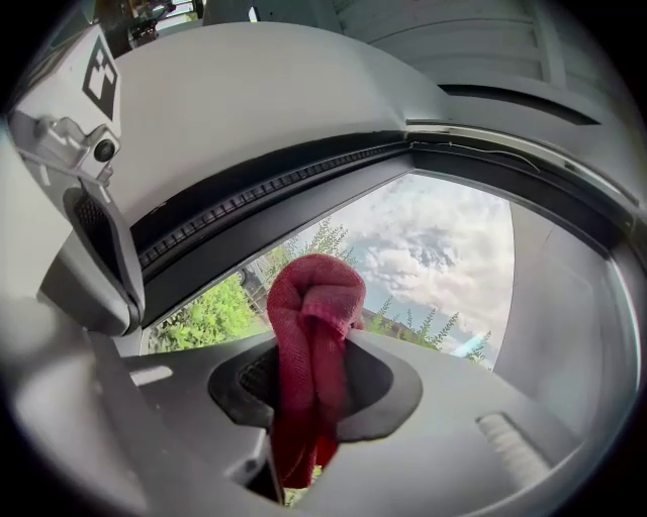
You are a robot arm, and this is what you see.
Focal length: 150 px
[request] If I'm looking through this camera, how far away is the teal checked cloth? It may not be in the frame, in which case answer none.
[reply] none
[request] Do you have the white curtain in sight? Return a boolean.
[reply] False
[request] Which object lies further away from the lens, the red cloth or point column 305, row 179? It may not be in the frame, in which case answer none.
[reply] Point column 305, row 179
